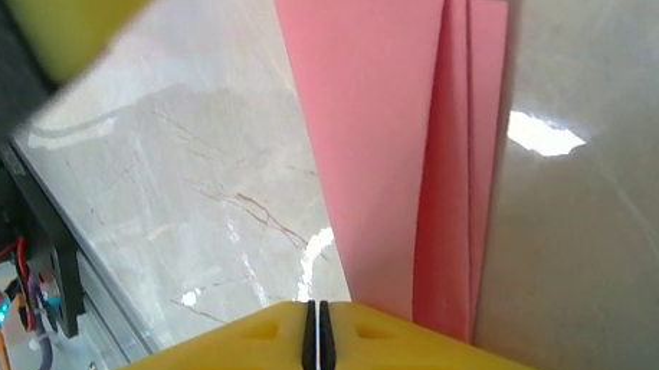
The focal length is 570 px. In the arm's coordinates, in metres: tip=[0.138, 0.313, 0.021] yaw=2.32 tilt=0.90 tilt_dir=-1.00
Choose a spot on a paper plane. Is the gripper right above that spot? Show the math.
Paper plane: pixel (373, 56)
Where the gripper would land: (365, 302)
Offset right in the image ~ 0.000 m
Offset up in the image ~ 0.044 m
Image right, in the arm's axes = (cos(yaw), sin(yaw)) = (cos(2.32), sin(2.32)) = (-0.681, 0.732)
Image up, in the arm's axes = (-sin(yaw), cos(yaw)) = (-0.732, -0.681)
Move = offset right * image right + offset up * image up = 0.000 * (-0.681, 0.732) + 0.044 * (-0.732, -0.681) = (-0.032, -0.030) m
Target = tip + move = (0.138, 0.313) + (-0.032, -0.030) = (0.106, 0.283) m
Length of the move = sqrt((-0.032)**2 + (-0.030)**2) = 0.044 m
Lined up (within 0.02 m)? 0.044 >= 0.02, so no
